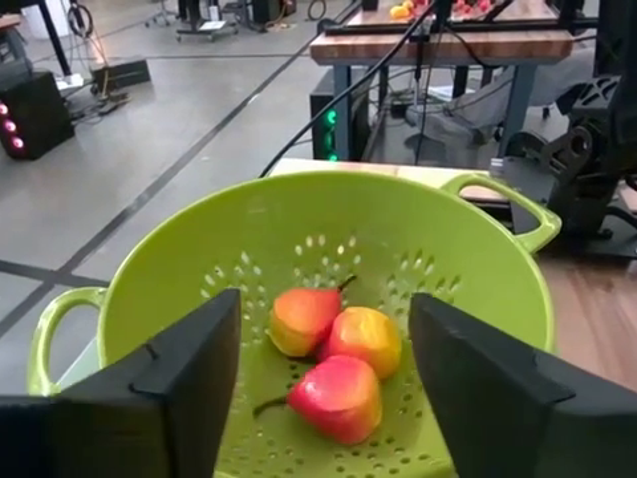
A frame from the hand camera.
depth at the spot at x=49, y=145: 3.02 meters
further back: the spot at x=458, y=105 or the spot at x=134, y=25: the spot at x=134, y=25
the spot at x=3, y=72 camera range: 3.01 meters
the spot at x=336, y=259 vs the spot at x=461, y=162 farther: the spot at x=461, y=162
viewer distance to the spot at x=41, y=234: 2.09 meters
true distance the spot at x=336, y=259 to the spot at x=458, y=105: 2.24 meters
